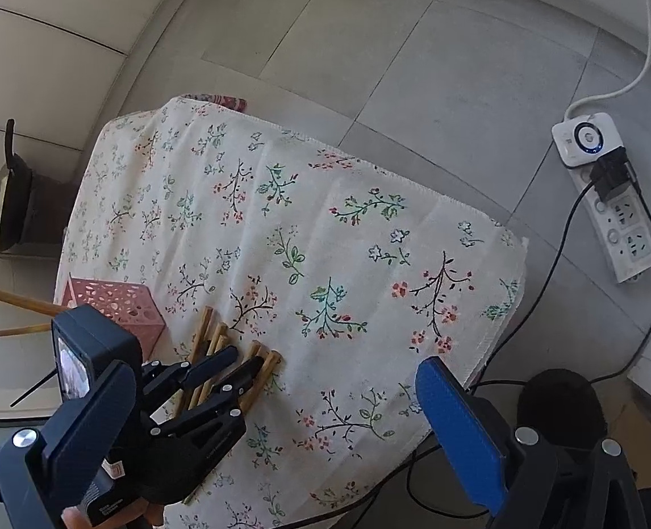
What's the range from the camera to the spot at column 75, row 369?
14.7 cm
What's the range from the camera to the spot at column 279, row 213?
27.5 cm
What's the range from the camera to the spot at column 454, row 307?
20.1 cm
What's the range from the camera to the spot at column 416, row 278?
21.6 cm
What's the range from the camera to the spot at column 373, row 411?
22.0 cm
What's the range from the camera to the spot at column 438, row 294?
20.7 cm
